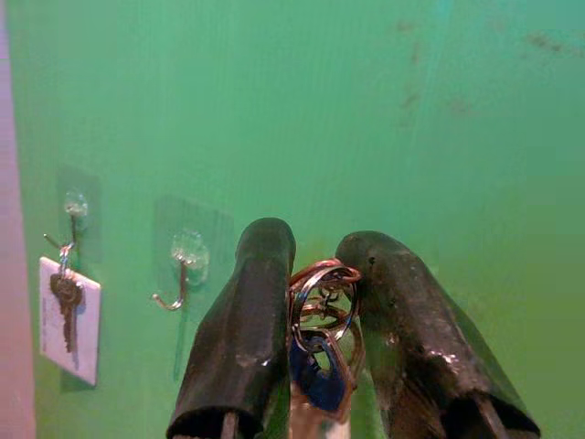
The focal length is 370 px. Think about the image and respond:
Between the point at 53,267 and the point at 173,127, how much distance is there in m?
0.15

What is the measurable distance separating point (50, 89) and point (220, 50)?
0.477 feet

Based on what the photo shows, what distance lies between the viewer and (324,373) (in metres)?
0.10

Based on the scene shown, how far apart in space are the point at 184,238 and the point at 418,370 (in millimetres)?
136

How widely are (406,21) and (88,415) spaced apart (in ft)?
1.05

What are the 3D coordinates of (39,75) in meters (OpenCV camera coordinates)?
(-0.157, -0.087, 0.231)

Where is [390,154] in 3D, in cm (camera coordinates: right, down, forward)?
(3.1, -1.9, 11.5)

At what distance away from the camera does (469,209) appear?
0.10 meters

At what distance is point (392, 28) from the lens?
10.8 cm

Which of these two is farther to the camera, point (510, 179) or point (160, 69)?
point (160, 69)

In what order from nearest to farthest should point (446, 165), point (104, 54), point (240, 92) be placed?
point (446, 165) → point (240, 92) → point (104, 54)

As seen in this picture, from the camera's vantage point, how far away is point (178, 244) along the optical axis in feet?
0.59

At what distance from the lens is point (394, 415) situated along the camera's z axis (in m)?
0.07

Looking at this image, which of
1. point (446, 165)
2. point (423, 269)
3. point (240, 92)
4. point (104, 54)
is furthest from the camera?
point (104, 54)

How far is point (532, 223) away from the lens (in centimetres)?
9.8

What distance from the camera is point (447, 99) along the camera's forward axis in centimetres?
10.4

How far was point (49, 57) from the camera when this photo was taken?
220 millimetres

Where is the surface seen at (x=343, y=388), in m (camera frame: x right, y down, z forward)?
(0.014, 0.046, 0.097)

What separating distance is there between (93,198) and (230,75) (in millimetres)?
125

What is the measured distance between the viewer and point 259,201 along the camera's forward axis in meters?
0.15

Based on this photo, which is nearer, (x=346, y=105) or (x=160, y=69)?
(x=346, y=105)

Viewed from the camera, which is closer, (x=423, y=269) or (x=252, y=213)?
(x=423, y=269)

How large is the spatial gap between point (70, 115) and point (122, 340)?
5.41 inches
